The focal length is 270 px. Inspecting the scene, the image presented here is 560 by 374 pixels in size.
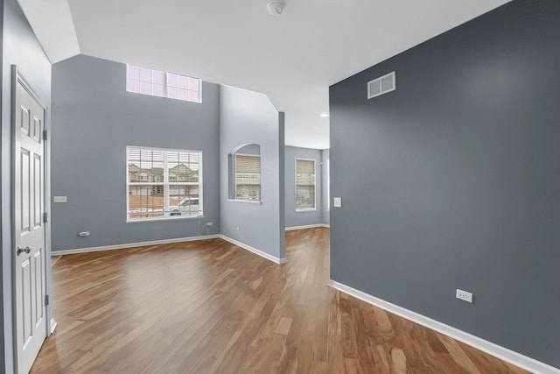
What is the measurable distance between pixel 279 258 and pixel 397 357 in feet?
9.19

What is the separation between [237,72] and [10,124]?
2175mm

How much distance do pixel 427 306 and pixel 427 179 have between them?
122 cm

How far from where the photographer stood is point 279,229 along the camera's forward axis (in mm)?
4773

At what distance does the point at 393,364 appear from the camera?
201 centimetres

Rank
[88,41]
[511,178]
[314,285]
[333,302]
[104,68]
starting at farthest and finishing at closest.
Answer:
[104,68] > [314,285] > [333,302] > [88,41] > [511,178]

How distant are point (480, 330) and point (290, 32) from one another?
299 centimetres

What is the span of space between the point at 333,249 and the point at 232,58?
2.66m

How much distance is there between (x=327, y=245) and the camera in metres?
6.11

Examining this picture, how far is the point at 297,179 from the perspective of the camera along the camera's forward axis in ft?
28.5

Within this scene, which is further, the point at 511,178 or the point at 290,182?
the point at 290,182

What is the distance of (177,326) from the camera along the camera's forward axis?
258 cm

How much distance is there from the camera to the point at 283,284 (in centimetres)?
372

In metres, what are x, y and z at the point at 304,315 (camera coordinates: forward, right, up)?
(2.79, 0.25, -1.35)

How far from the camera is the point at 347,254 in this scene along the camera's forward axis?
344 centimetres

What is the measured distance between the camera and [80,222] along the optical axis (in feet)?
18.0

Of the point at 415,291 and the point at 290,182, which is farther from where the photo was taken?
the point at 290,182

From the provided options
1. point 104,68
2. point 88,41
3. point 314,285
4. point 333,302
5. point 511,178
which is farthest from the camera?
point 104,68

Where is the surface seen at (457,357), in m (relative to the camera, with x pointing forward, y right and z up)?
(2.08, 1.38, -1.33)

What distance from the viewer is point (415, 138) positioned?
268 cm

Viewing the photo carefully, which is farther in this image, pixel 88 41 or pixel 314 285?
pixel 314 285

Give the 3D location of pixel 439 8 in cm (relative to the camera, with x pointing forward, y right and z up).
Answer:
(208, 124, 139)

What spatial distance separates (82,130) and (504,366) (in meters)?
7.19
